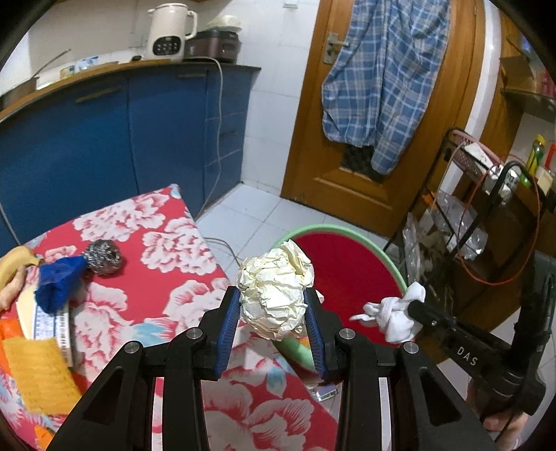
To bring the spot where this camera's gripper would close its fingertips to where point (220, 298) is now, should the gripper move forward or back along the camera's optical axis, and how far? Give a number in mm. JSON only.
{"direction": "forward", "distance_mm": 87}

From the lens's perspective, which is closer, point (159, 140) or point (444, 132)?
point (159, 140)

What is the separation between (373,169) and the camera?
967 mm

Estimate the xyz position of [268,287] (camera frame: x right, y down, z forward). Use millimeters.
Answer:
(-3, 27, 112)

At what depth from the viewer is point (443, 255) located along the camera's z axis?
711mm

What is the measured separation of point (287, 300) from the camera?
10.8 cm

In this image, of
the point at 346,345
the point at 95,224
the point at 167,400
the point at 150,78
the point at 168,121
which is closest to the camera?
the point at 167,400

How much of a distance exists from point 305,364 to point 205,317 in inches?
6.04

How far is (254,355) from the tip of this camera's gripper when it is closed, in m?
0.091

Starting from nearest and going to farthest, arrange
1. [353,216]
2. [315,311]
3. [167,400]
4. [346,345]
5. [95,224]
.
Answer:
[167,400], [346,345], [315,311], [95,224], [353,216]

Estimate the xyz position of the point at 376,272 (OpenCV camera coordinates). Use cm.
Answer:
(18.7, 6.4, 35.4)

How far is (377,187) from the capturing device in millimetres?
1064

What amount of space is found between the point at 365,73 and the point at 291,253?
104.9 cm

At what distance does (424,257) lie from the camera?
2.286ft

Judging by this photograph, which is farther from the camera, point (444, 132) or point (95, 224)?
point (444, 132)

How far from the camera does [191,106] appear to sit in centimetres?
68.5

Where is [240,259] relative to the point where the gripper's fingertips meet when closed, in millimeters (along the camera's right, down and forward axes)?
(-150, 65, 835)

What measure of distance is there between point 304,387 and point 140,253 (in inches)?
9.65

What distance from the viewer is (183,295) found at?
0.211 m

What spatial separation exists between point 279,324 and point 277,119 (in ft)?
3.932

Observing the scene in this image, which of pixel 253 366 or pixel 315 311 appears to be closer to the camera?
pixel 315 311

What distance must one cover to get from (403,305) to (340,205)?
43.70 inches

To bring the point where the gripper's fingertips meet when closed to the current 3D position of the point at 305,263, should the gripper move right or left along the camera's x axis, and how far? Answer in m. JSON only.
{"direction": "right", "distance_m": 0.020}

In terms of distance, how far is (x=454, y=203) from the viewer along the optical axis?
1.514ft

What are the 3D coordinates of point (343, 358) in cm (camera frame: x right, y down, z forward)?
(2.6, 4.6, 6.9)

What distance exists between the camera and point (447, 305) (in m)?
0.541

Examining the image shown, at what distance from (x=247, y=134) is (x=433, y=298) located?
49.68 inches
